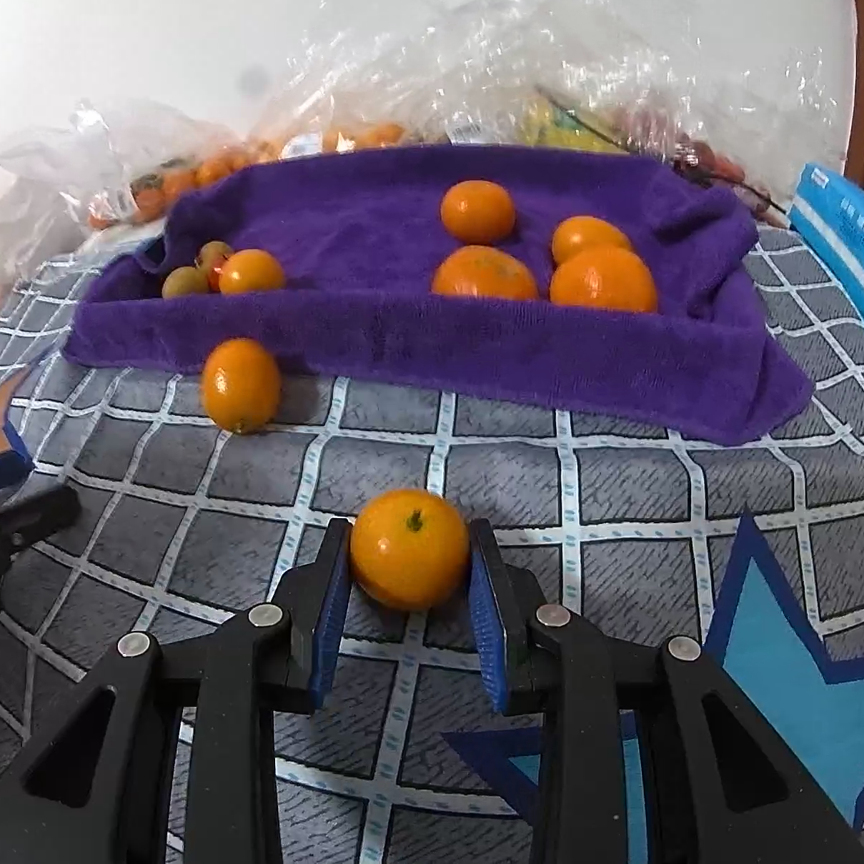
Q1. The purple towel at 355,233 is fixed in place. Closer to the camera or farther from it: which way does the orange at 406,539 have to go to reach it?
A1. farther

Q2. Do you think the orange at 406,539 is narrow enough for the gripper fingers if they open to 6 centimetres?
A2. yes

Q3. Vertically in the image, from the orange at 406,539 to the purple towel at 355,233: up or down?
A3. up

